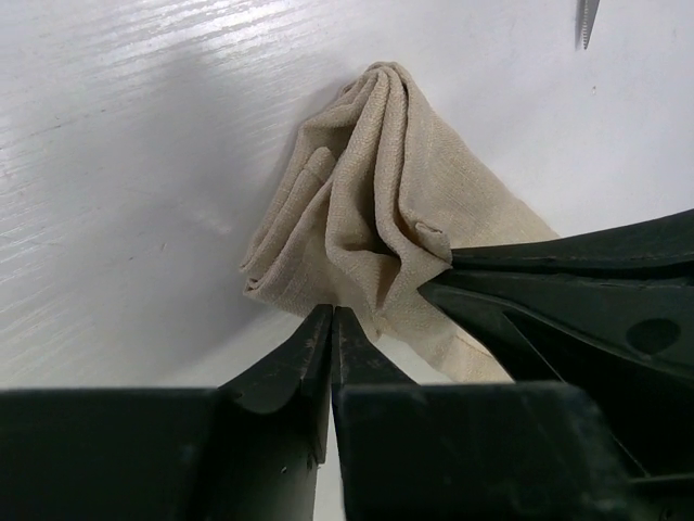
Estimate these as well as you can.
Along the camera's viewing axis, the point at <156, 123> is 12.7 cm out.
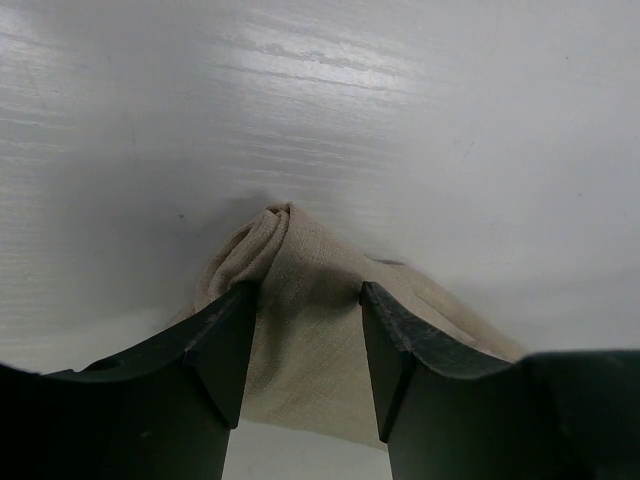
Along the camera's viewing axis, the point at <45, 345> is 13.5 cm out.
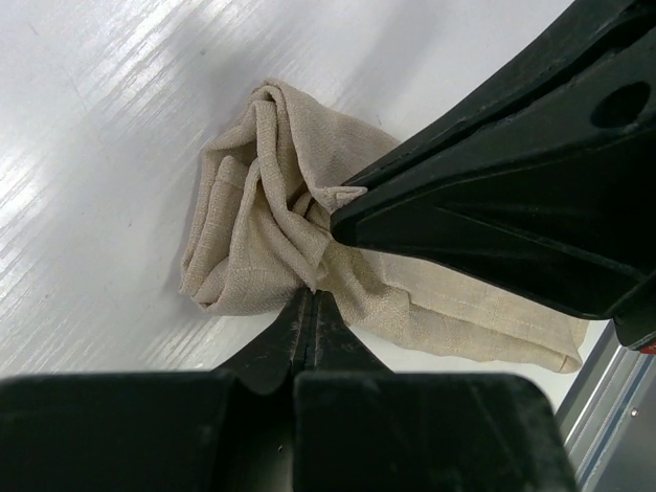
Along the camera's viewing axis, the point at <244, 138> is 14.8 cm out.
